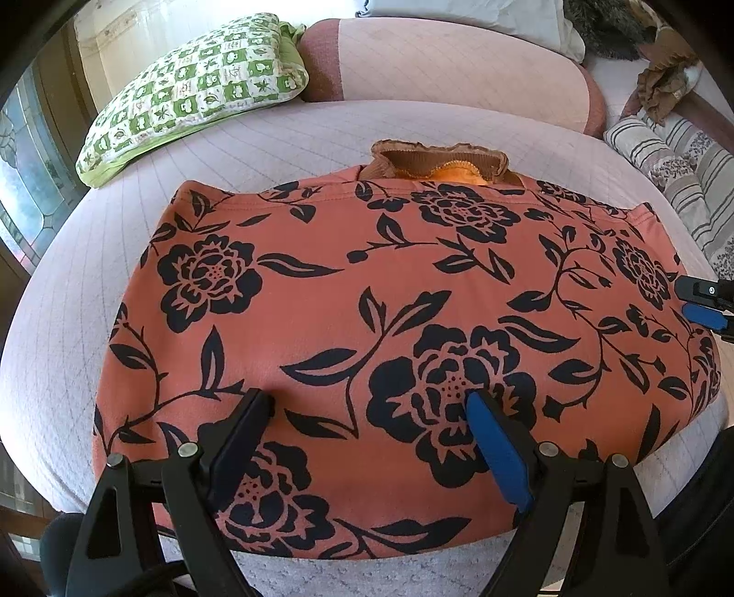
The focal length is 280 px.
> Find the depth of the spot at pixel (519,255). (in inches) No need to be exact.
6
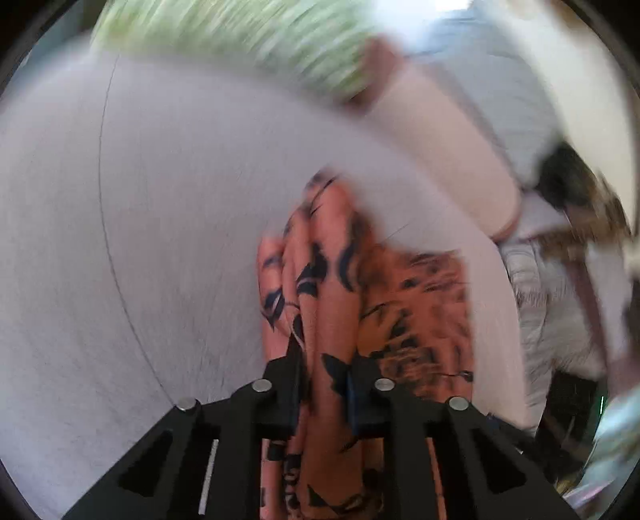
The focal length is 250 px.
> Find the depth of the spot at pixel (271,177). (in inches) No need to be exact.
8
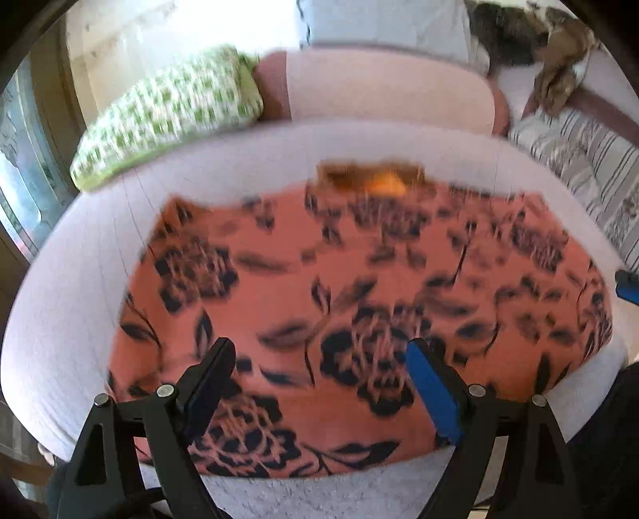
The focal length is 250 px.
> Find the depth of the spot at pixel (399,205). (in inches) No need to be exact.
9
